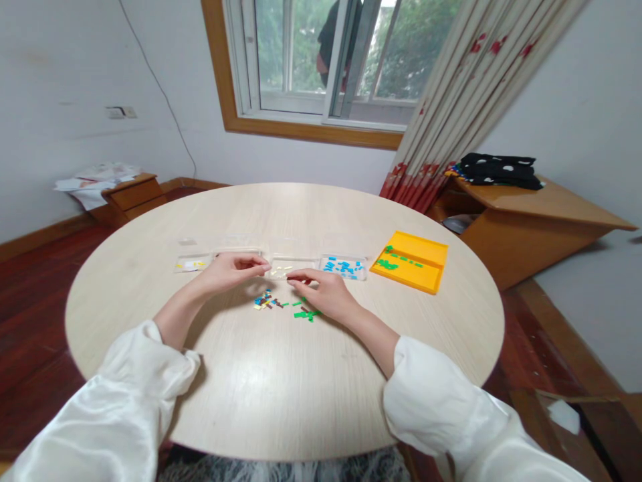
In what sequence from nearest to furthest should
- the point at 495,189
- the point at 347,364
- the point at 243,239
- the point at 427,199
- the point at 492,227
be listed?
1. the point at 347,364
2. the point at 243,239
3. the point at 492,227
4. the point at 495,189
5. the point at 427,199

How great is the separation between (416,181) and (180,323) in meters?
1.81

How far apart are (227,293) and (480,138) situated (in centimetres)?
187.8

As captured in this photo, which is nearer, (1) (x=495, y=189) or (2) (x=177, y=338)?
(2) (x=177, y=338)

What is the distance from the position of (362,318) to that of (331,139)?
5.618 ft

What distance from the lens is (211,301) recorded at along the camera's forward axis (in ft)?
1.10

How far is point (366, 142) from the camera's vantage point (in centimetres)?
162.4

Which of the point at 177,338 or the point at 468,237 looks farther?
the point at 468,237

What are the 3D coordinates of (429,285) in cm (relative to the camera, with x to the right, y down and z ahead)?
(20.4, 11.3, 42.9)

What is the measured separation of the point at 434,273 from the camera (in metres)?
0.46

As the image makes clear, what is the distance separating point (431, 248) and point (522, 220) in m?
0.82

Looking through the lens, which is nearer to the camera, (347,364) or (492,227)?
(347,364)

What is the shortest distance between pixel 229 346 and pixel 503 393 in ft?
4.14

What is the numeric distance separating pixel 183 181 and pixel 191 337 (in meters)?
2.66

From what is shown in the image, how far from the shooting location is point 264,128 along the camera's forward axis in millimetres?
1591

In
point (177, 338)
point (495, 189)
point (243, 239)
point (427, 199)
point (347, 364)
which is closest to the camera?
point (177, 338)

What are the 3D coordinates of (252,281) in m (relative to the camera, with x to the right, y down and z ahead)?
(-0.128, 0.100, 0.384)

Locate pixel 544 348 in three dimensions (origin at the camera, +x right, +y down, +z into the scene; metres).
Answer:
(1.078, 0.695, 1.144)

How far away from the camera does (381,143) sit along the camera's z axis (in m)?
1.63

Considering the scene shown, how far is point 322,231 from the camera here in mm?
544

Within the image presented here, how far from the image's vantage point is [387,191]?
68.41 inches

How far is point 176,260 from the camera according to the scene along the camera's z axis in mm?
400

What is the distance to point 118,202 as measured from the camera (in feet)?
4.14
